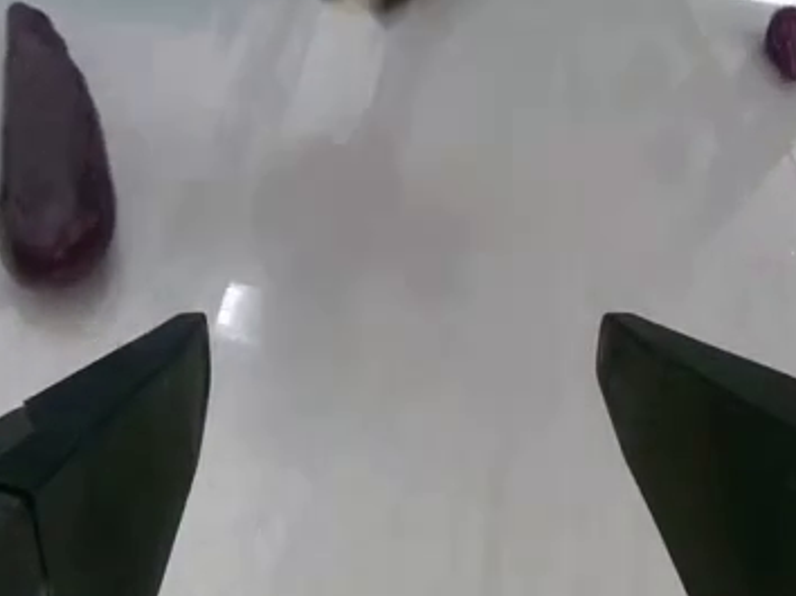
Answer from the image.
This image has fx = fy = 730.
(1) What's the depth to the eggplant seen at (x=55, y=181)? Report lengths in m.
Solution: 0.252
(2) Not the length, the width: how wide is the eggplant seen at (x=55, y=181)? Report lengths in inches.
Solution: 1.4
